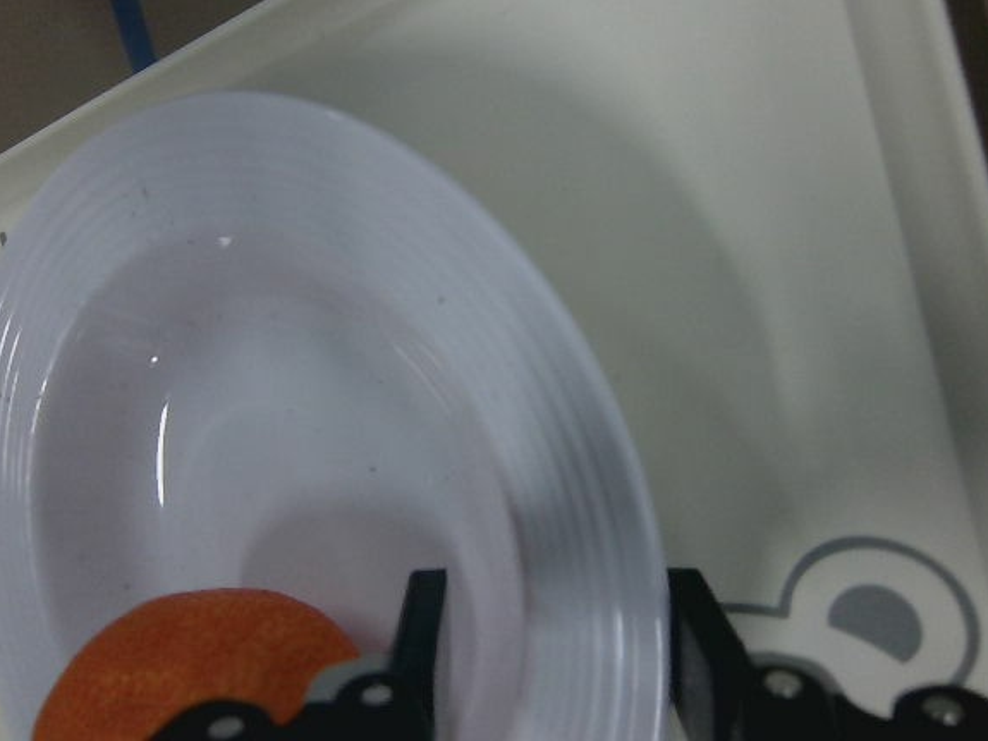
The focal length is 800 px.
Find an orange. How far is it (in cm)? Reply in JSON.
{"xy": [182, 650], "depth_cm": 16.8}
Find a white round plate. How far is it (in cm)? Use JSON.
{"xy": [270, 363], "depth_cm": 22.1}
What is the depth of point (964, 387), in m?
0.149
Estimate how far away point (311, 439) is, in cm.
21.9
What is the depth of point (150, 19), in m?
0.237
